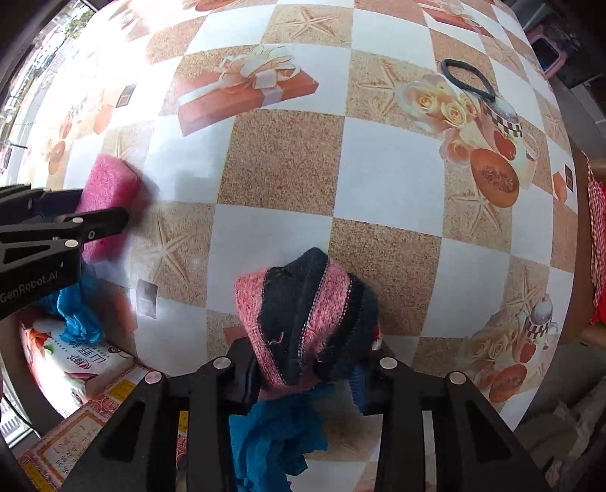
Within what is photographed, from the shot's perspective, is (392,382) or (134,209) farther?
(134,209)

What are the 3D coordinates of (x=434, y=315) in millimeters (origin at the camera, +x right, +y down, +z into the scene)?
(79, 34, 125)

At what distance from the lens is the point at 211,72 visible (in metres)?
0.12

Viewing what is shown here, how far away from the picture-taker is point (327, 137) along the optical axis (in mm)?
118

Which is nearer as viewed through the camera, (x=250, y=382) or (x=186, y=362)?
(x=250, y=382)

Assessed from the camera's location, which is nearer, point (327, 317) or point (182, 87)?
point (327, 317)

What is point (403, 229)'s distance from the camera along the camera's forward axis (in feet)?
0.40

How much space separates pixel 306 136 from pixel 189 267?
10.2 cm

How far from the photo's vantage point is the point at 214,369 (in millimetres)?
73

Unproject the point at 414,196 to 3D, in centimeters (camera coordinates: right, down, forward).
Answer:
(6.2, -3.5, 11.9)

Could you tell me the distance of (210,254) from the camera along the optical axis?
0.13 m

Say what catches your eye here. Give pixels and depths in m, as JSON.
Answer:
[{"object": "pink-and-black knit sock", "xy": [303, 313], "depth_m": 0.083}]

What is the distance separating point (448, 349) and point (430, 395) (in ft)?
0.27

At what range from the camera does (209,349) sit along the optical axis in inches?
5.20

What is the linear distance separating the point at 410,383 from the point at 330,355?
0.104 ft

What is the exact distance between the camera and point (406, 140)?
0.12m

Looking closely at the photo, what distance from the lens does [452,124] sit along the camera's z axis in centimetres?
11.3

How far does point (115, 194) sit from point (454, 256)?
8.47 inches
